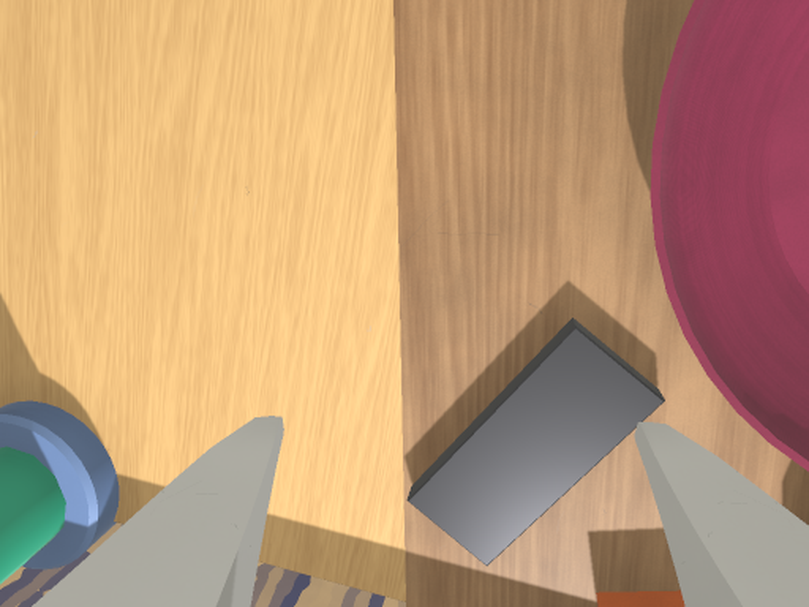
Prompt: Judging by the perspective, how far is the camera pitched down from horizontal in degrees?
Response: about 73 degrees

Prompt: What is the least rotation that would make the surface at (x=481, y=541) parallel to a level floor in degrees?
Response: about 0 degrees

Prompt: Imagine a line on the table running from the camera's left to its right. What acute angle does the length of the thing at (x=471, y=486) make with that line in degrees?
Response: about 51 degrees

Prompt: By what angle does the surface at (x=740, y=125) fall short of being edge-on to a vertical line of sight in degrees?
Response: about 59 degrees

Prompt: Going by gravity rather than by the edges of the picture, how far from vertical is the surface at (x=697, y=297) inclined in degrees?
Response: about 47 degrees

